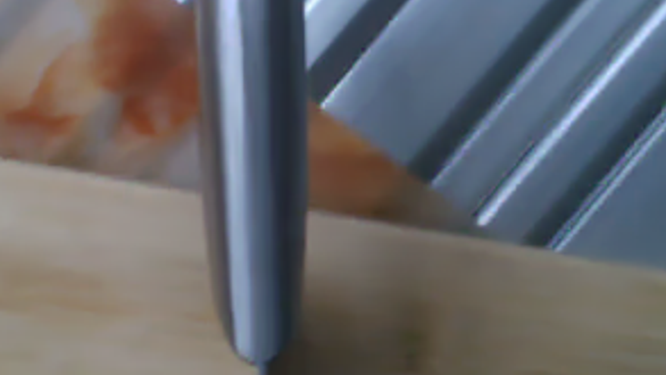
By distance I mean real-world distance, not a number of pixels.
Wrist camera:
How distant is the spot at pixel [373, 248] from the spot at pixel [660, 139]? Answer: 9.3 cm
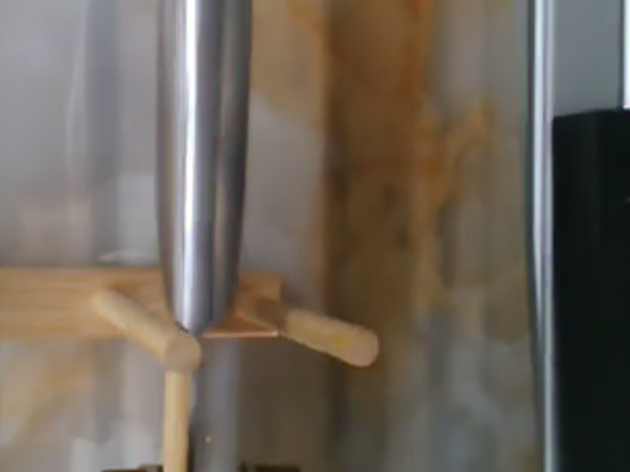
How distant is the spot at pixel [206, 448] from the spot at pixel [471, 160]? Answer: 13.9 cm
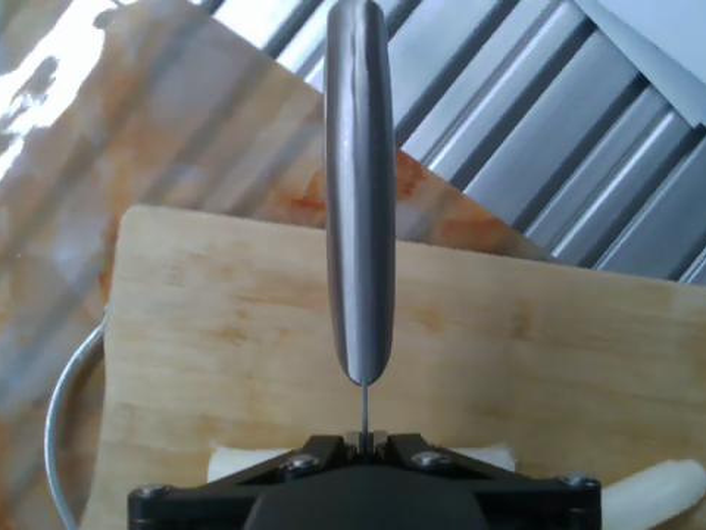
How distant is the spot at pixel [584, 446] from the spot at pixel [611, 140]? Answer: 15.6 cm
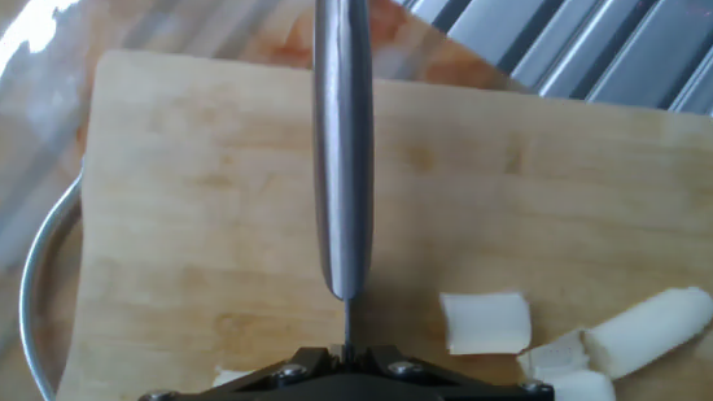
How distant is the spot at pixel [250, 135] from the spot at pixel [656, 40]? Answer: 21.7 cm
